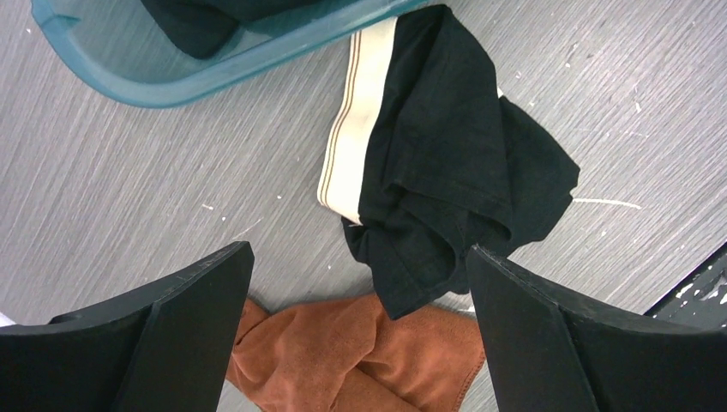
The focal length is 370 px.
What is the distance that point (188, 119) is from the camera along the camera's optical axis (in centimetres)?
31.1

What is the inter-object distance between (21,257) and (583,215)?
1.705ft

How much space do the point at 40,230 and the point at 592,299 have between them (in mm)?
457

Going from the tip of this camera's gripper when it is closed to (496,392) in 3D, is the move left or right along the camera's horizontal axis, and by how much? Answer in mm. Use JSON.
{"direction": "right", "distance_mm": 45}

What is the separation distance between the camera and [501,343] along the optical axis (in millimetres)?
111

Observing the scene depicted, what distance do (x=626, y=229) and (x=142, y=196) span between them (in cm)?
40.3

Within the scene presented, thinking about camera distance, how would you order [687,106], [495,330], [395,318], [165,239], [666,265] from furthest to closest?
[165,239] → [666,265] → [687,106] → [395,318] → [495,330]

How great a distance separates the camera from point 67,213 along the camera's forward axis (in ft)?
1.14

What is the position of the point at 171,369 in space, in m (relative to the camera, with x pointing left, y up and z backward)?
(0.045, -0.038, -0.087)

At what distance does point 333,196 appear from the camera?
27.3 centimetres

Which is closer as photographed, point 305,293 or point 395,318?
point 395,318

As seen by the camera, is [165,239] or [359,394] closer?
[359,394]

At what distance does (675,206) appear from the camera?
0.27 m

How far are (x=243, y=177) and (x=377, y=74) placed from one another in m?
0.14

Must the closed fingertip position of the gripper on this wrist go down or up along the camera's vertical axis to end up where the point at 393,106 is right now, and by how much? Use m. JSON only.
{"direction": "up", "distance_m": 0.089}

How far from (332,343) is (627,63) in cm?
29.0

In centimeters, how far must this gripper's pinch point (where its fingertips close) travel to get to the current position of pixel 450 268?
10.3

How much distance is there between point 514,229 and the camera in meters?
0.24

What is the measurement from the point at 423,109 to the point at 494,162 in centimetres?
5.8

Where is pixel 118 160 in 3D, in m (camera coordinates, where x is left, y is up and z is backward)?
(0.219, 0.043, -0.329)

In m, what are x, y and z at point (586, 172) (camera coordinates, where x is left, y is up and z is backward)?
(-0.166, 0.026, -0.273)

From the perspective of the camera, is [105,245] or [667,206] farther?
[105,245]

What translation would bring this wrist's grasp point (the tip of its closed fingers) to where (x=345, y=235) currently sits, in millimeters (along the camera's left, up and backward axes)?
(12, -3, -139)

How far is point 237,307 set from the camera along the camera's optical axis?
13.3cm

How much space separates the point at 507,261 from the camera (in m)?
0.12

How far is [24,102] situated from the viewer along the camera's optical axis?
13.01 inches

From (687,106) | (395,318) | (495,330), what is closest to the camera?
(495,330)
